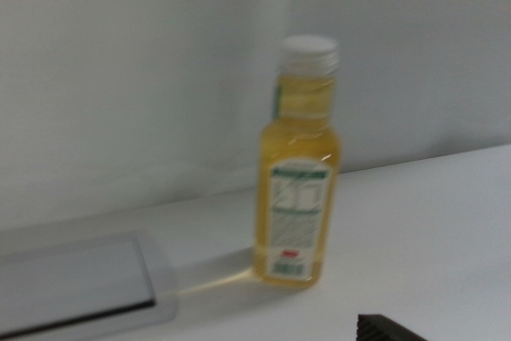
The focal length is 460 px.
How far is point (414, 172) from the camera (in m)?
0.520
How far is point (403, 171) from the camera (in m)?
0.521
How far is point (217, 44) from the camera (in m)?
0.423
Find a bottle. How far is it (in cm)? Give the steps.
Location: (299, 140)
Edge pixels: (259, 158), (339, 163)
Apparent size = √((339 - 259)² + (163 - 158)²) = 80 px
Actual size ≈ 5.8 cm
Depth = focal length × actual size / apparent size = 460 × 5.8 / 80 = 33.4 cm
